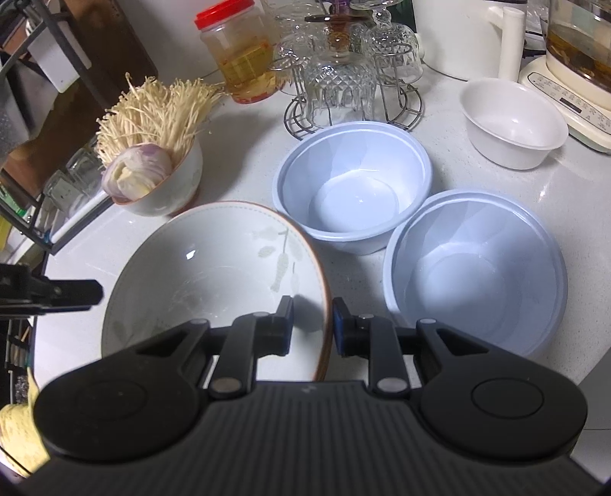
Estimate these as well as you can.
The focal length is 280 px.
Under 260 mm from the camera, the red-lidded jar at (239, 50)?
no
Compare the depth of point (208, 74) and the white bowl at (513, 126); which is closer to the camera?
white bowl at (513, 126)
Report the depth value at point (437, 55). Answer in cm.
30.2
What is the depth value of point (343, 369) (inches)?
6.7
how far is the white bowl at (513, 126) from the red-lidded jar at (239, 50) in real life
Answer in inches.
14.7
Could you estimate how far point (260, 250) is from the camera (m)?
0.199
